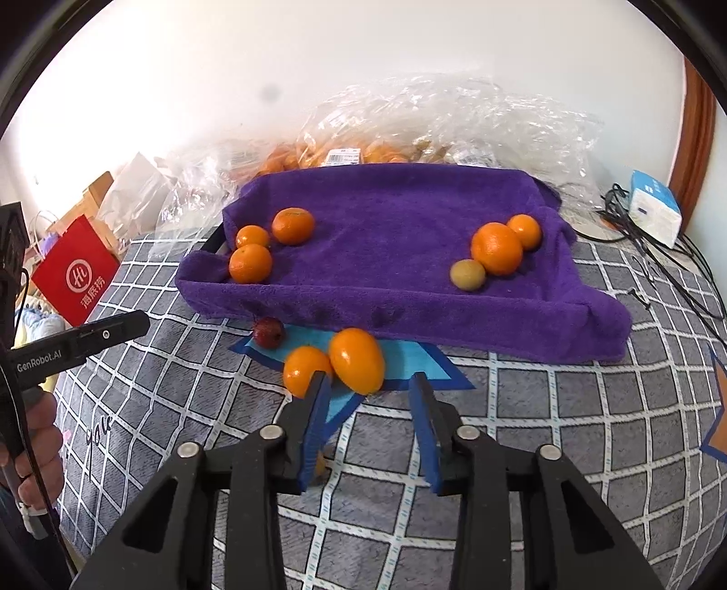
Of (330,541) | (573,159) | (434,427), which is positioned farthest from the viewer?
(573,159)

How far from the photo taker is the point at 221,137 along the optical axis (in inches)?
17.61

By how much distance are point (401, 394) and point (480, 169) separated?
10.20 inches

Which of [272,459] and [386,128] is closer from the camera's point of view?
[272,459]

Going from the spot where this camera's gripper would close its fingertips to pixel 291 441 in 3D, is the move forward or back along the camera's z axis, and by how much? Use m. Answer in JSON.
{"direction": "back", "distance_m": 0.055}

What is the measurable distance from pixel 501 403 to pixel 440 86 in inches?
15.63

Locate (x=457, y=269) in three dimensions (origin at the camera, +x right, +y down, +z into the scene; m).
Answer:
(0.065, -0.029, 0.196)

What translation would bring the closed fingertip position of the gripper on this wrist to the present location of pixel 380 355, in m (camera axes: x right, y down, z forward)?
(0.006, -0.009, 0.033)

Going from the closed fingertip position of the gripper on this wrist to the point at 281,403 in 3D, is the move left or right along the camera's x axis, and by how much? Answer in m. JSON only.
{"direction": "left", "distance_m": 0.058}

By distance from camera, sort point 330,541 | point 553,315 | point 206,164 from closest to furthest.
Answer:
point 330,541 < point 553,315 < point 206,164

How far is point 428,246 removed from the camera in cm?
23.8

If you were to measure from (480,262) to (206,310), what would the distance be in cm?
23.0

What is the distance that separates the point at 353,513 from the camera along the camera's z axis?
0.393 feet

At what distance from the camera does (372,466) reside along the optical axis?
0.452ft

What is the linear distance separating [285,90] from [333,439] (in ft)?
1.710

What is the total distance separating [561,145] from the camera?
0.871ft

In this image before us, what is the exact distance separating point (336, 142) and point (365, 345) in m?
0.337

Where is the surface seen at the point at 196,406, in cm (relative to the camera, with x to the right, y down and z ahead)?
(-12.6, 7.1, 16.8)

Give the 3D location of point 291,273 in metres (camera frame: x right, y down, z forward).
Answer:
(-0.068, -0.032, 0.239)

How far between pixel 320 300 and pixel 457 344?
0.093 m

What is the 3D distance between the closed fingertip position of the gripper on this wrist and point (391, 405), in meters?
0.040

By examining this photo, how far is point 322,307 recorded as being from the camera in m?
0.180

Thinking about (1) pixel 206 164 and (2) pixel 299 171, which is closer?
(2) pixel 299 171

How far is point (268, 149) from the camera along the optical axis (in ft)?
1.212

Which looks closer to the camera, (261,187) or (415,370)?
(415,370)

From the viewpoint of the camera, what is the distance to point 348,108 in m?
0.329

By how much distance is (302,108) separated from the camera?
38.7 centimetres
